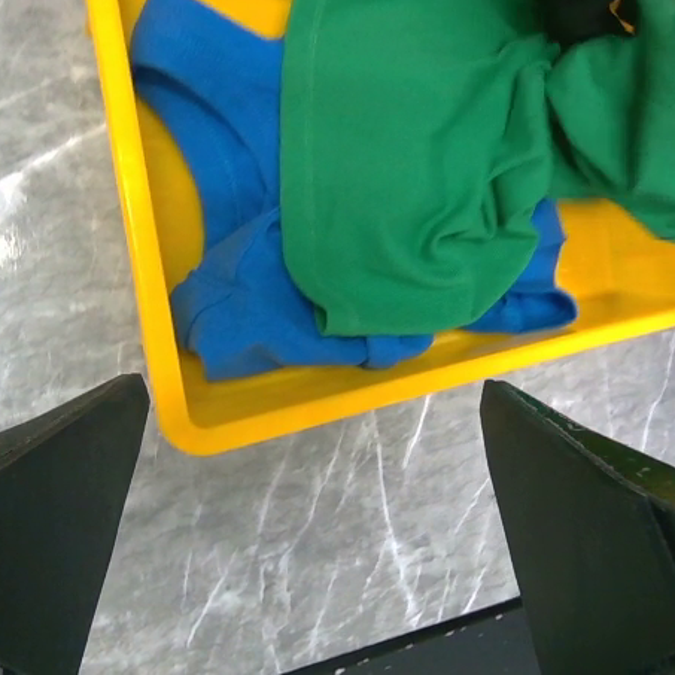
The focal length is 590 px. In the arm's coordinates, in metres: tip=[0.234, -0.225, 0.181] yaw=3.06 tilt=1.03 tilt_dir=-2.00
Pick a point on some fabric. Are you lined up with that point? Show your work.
Fabric: at (425, 145)
Where the gripper would land if lowered vertically: (178, 373)
Gap right in the picture ≈ 0.112 m
Gap up in the picture ≈ 0.117 m
Picture right, in the arm's axes = (cos(yaw), sin(yaw)) = (cos(3.06), sin(3.06)) = (-0.997, 0.082)
Picture up, in the arm's axes = (-sin(yaw), cos(yaw)) = (-0.082, -0.997)
Move = gap right × picture right + gap up × picture up = 0.112 × (-0.997, 0.082) + 0.117 × (-0.082, -0.997) = (-0.121, -0.107) m
Goal = tip + move = (0.234, -0.225) + (-0.121, -0.107) = (0.113, -0.332) m
Distance to move = √((-0.121)² + (-0.107)²) = 0.162 m
Lined up (within 0.02 m)? 0.162 ≥ 0.02, so no
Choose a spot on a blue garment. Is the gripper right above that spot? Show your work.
Blue garment: at (207, 75)
Where the gripper would land if lowered vertically: (178, 373)
Gap right in the picture ≈ 0.011 m
Gap up in the picture ≈ 0.146 m
Picture right, in the arm's axes = (cos(yaw), sin(yaw)) = (cos(3.06), sin(3.06)) = (-0.997, 0.082)
Picture up, in the arm's axes = (-sin(yaw), cos(yaw)) = (-0.082, -0.997)
Move = gap right × picture right + gap up × picture up = 0.011 × (-0.997, 0.082) + 0.146 × (-0.082, -0.997) = (-0.023, -0.145) m
Goal = tip + move = (0.234, -0.225) + (-0.023, -0.145) = (0.211, -0.370) m
Distance to move = √((-0.023)² + (-0.145)²) = 0.147 m
Lined up (within 0.02 m)? 0.147 ≥ 0.02, so no
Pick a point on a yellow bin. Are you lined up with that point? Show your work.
Yellow bin: at (634, 283)
Where the gripper would land if lowered vertically: (178, 373)
Gap right in the picture ≈ 0.339 m
Gap up in the picture ≈ 0.064 m
Picture right, in the arm's axes = (cos(yaw), sin(yaw)) = (cos(3.06), sin(3.06)) = (-0.997, 0.082)
Picture up, in the arm's axes = (-sin(yaw), cos(yaw)) = (-0.082, -0.997)
Move = gap right × picture right + gap up × picture up = 0.339 × (-0.997, 0.082) + 0.064 × (-0.082, -0.997) = (-0.343, -0.036) m
Goal = tip + move = (0.234, -0.225) + (-0.343, -0.036) = (-0.109, -0.261) m
Distance to move = √((-0.343)² + (-0.036)²) = 0.345 m
Lined up (within 0.02 m)? 0.345 ≥ 0.02, so no
